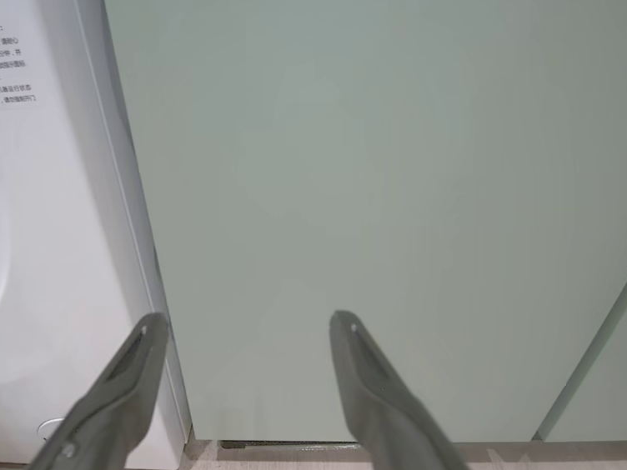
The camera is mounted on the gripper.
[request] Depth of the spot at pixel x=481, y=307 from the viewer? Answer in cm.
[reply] 40.5 centimetres.
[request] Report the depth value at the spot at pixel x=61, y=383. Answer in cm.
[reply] 39.6 centimetres.
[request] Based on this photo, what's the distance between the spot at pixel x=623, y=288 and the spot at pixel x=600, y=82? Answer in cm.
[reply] 20.1 centimetres.
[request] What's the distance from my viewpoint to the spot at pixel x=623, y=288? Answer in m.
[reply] 0.409 metres.
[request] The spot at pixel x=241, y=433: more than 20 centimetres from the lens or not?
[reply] Yes.
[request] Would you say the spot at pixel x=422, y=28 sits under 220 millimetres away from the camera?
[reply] No.
